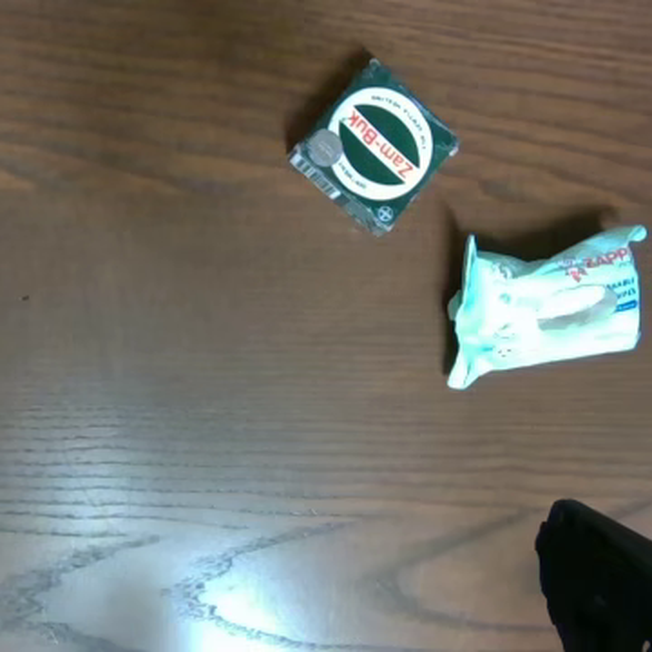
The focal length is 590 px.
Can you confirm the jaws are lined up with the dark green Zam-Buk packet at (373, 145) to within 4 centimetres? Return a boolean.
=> False
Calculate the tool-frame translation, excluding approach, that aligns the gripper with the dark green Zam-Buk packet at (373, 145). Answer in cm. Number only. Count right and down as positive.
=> [6.2, -2.4]
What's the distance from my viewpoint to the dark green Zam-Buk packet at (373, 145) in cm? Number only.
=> 29.7
